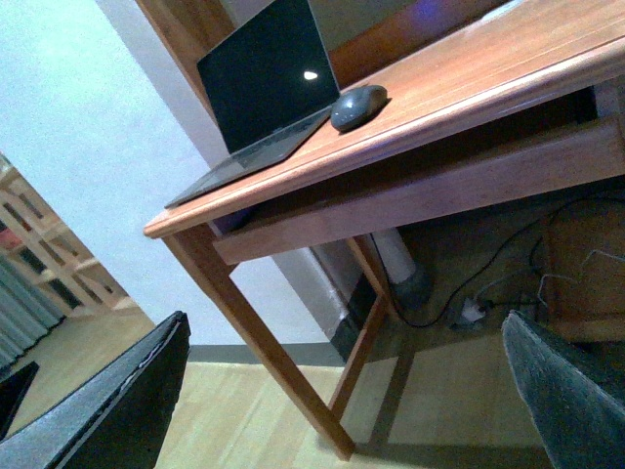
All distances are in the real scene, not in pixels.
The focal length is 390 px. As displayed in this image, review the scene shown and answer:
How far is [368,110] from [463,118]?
0.497ft

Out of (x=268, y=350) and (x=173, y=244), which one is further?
(x=268, y=350)

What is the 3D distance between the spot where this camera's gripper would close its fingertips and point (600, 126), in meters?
0.321

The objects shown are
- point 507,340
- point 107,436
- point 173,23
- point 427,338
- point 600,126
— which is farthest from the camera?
point 427,338

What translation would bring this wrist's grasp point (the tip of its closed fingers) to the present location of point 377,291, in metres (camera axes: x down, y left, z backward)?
(0.160, -0.217, -1.256)

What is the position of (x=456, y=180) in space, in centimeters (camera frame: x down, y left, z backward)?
(-5.8, -14.0, -37.9)

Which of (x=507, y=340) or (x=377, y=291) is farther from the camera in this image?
(x=377, y=291)

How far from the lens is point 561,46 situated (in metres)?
0.322

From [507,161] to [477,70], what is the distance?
117 millimetres

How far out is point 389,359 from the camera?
1.220m

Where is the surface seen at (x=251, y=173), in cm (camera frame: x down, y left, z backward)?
(-9.3, 8.7, -55.0)

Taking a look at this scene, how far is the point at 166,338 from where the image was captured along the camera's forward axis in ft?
0.283

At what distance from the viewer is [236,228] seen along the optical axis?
60.9 centimetres

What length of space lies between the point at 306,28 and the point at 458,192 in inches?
15.98

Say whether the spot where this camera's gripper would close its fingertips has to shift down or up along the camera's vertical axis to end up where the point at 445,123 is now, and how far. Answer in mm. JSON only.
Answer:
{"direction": "up", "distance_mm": 126}

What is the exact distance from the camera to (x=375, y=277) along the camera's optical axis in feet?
4.335

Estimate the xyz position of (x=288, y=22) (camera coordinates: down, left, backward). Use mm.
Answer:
(-353, 40, -630)

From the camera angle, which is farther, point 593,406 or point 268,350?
point 268,350

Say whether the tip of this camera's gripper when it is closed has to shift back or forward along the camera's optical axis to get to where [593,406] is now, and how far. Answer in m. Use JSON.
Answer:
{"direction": "back", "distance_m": 0.027}

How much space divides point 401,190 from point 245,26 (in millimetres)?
457

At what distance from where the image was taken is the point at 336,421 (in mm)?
970

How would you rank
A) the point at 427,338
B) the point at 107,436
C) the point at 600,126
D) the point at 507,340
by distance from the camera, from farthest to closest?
the point at 427,338 → the point at 600,126 → the point at 507,340 → the point at 107,436

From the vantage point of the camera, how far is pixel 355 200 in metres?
0.447

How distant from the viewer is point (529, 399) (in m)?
0.091

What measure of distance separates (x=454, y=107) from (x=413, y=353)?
98.6 cm

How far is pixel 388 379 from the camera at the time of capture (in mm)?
1153

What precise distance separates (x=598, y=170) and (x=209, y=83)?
64.7cm
